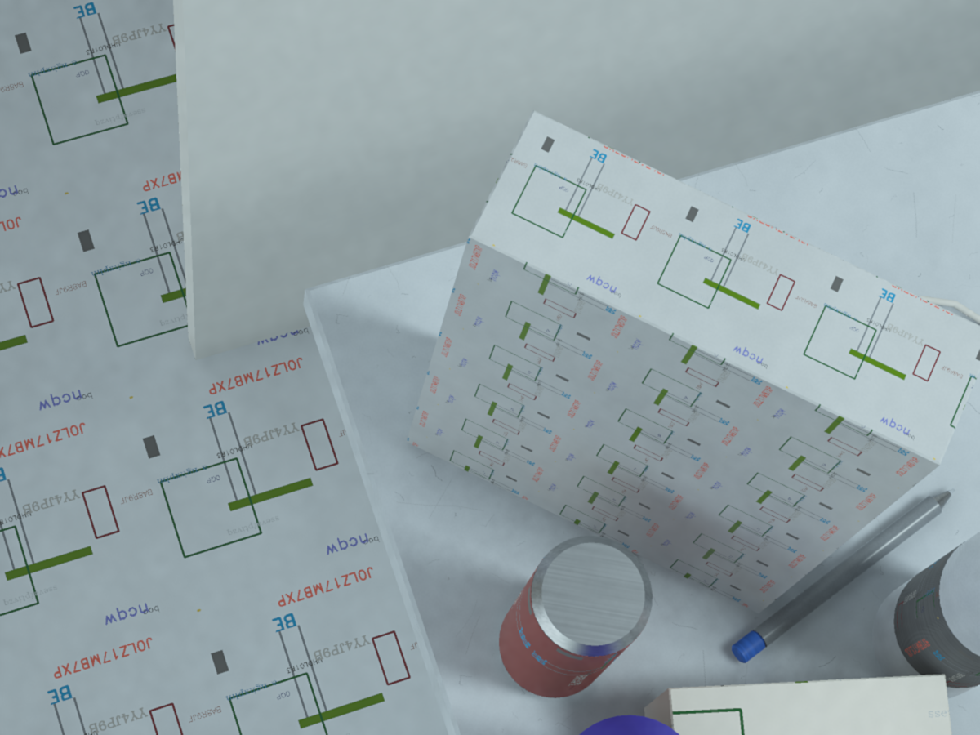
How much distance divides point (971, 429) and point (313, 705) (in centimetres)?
76.2

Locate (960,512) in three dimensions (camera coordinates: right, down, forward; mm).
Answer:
(236, 73, 1202)

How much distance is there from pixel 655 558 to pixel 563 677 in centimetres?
10.5

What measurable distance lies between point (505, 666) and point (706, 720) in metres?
0.109

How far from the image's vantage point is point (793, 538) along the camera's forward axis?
1.040 m

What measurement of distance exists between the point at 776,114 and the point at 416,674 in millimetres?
508

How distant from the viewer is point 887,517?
3.926 ft

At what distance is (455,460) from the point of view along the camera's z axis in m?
1.170

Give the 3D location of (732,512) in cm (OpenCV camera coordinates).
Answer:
(10.6, 6.3, 104.5)

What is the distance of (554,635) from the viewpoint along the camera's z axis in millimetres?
1028

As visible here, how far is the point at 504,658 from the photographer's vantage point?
3.751 feet

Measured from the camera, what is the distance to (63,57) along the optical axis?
1.957m

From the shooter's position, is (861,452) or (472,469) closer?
(861,452)

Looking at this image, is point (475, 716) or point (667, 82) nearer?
point (475, 716)

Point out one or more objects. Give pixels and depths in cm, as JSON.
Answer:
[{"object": "box", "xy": [683, 371], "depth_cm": 91.1}]

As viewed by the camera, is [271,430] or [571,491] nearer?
[571,491]

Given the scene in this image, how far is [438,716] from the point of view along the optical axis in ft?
6.045

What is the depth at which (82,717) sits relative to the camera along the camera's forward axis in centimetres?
181.3
